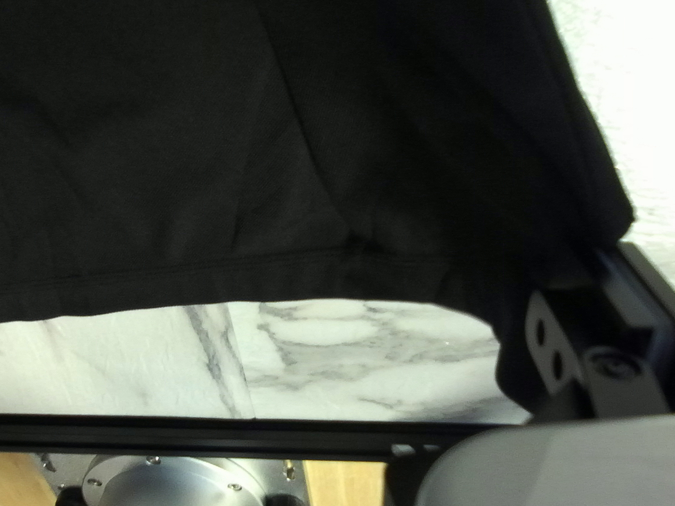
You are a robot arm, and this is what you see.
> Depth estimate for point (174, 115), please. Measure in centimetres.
Estimated at 24.9 centimeters.
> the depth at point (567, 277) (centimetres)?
It's roughly 14.2 centimeters from the lens.
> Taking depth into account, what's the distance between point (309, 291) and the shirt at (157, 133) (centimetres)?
About 9.5 centimeters.
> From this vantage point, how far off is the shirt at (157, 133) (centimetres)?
The depth is 25.3 centimeters.
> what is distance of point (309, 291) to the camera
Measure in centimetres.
It's 28.9 centimeters away.
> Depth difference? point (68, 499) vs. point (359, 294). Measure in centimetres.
14.8 centimeters more distance.
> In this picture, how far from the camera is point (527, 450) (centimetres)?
Roughly 7.3 centimeters.
